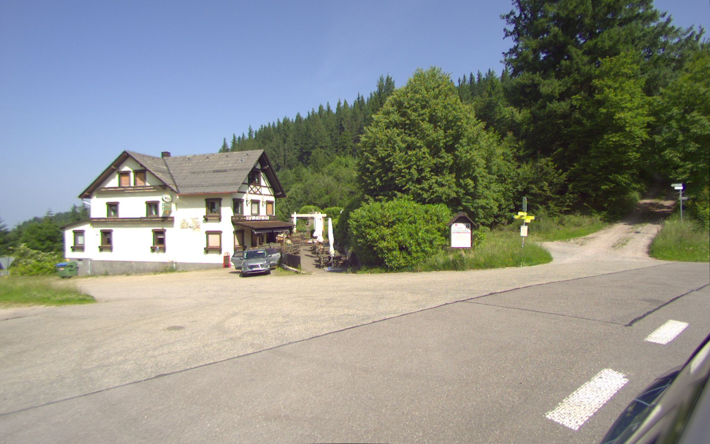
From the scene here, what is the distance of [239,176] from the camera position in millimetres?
30042

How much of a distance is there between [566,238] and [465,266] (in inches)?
456

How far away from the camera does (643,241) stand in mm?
20252

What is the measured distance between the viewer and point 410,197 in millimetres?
21444

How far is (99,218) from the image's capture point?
1306 inches

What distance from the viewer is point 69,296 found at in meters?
18.4

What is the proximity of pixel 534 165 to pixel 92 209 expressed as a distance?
135ft

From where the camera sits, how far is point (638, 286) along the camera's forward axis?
866 cm

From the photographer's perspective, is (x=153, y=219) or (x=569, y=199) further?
(x=153, y=219)

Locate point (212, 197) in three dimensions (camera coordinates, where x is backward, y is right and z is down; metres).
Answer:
(-30.05, -11.31, -1.60)

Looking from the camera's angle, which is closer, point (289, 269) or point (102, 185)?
point (289, 269)

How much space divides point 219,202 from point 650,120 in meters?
33.5

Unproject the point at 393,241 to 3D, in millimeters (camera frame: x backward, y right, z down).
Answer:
(-17939, 2101, 1123)

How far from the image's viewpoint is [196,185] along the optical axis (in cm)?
3050

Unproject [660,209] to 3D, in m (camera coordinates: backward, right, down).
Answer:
(-29.40, 24.85, -0.67)

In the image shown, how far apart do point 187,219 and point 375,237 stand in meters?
19.5

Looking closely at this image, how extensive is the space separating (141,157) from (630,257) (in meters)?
35.6

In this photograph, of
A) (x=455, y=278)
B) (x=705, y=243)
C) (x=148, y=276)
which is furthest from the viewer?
(x=148, y=276)

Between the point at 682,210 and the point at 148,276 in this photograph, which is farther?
the point at 148,276

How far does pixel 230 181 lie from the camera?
2973 centimetres

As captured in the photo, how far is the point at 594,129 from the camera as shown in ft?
103

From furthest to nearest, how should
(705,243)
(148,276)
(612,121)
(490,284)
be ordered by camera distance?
(148,276) → (612,121) → (705,243) → (490,284)

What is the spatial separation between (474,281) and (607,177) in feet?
78.7
